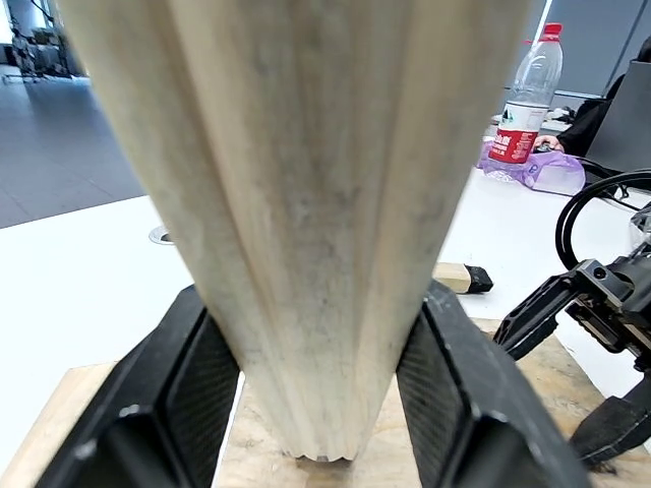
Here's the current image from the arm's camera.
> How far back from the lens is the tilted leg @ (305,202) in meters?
0.054 meters
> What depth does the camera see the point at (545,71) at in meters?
0.573 meters
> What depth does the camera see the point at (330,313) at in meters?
0.061 meters
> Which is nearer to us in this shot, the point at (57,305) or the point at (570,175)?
the point at (57,305)
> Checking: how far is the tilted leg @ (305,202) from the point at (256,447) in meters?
0.114 meters
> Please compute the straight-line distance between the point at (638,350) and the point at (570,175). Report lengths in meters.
0.611 meters
